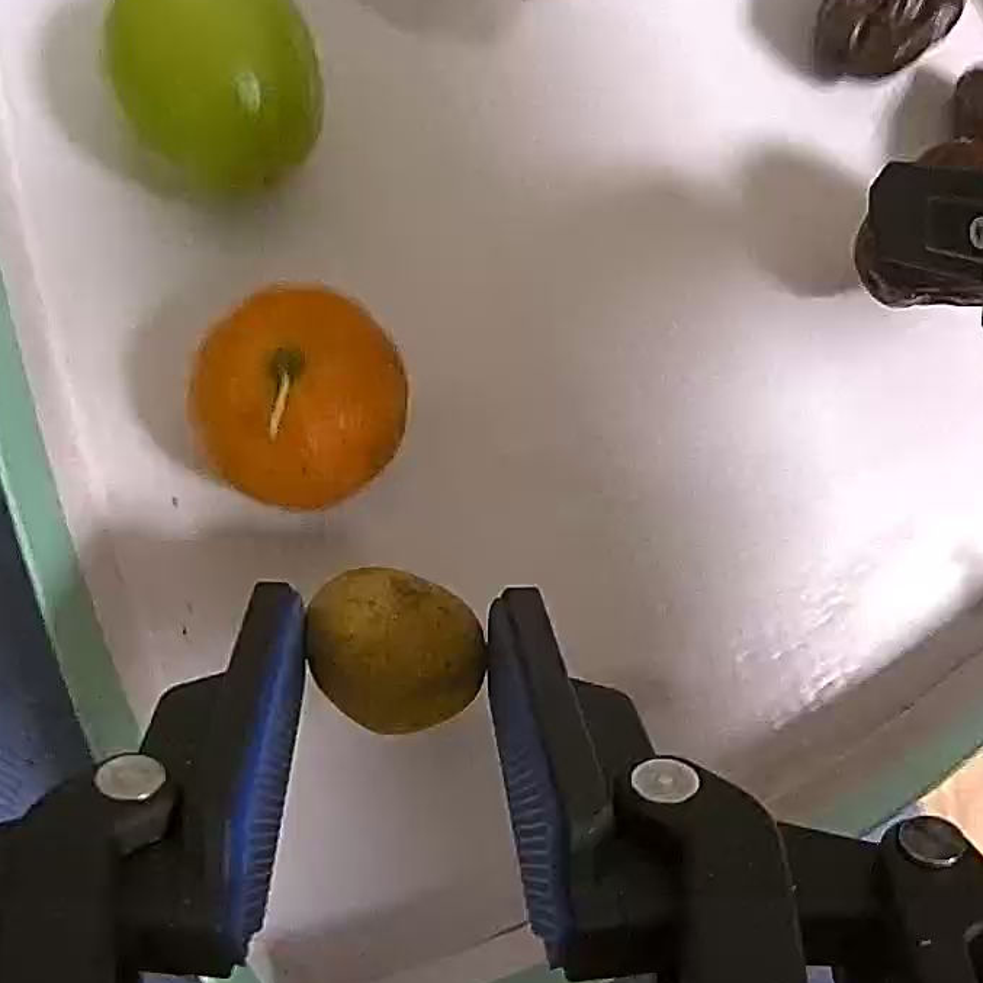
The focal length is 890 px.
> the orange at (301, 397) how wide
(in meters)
The orange at (301, 397): about 0.034 meters.
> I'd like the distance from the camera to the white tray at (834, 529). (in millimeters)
That's 164 millimeters.
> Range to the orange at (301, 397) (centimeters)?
The camera is 13.2 centimeters from the orange at (301, 397).
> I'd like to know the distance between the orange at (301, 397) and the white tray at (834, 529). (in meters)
Looks like 0.113 meters.
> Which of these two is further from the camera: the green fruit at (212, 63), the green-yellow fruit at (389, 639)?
The green fruit sits farther back.
